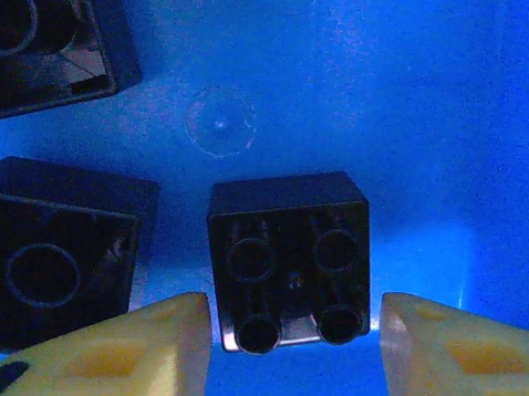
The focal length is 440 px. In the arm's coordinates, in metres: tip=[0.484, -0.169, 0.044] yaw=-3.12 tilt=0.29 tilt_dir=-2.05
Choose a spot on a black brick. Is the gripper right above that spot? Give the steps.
Black brick: at (289, 245)
Spot straight below the gripper: (295, 316)
Error right in the image ≈ -0.002 m
Error up in the image ≈ 0.017 m
Image right, in the arm's axes = (cos(yaw), sin(yaw)) = (cos(-3.12), sin(-3.12)) = (-1.000, -0.022)
Image up, in the arm's axes = (-sin(yaw), cos(yaw)) = (0.022, -1.000)
Move = error right × image right + error up × image up = -0.002 × (-1.000, -0.022) + 0.017 × (0.022, -1.000) = (0.002, -0.017) m
New position = tip + move = (0.484, -0.169) + (0.002, -0.017) = (0.486, -0.186) m
Length of the move = √(0.002² + (-0.017)²) = 0.017 m
Lined up (within 0.02 m)? 0.017 < 0.02, so yes
